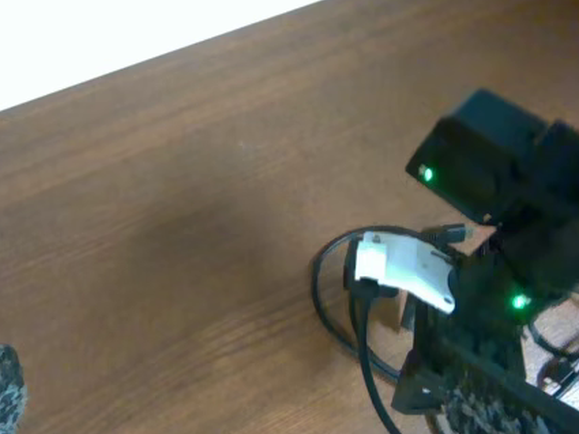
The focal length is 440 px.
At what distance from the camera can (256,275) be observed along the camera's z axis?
1.516 ft

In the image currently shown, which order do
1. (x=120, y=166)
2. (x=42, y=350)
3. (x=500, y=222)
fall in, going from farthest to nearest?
1. (x=120, y=166)
2. (x=42, y=350)
3. (x=500, y=222)

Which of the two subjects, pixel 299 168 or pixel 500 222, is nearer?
pixel 500 222

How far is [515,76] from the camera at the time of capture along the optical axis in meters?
0.647

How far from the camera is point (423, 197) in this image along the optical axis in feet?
1.743

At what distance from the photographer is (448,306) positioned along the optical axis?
1.027 ft

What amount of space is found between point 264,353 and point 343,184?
0.217 m

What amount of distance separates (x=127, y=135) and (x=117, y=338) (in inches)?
10.01

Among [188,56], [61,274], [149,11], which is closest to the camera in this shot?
[61,274]

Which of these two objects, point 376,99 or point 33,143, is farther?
point 376,99

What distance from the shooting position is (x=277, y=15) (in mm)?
675

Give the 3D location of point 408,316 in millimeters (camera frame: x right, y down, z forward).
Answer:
(110, 94, 429)

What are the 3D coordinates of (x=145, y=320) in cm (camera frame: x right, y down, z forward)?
(-14.3, 10.3, 42.6)

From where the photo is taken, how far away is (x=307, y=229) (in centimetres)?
49.5

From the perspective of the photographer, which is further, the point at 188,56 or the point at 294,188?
the point at 188,56

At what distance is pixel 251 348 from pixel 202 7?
45.3 centimetres

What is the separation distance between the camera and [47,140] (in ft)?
1.709

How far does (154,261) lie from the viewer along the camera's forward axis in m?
0.457

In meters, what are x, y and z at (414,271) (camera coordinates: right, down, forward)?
(0.088, 0.039, 0.324)

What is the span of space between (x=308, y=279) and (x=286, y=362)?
3.48 inches

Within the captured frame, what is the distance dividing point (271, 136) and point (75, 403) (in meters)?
0.364

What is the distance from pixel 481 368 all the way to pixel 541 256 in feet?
0.662

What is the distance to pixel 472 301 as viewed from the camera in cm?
30.8
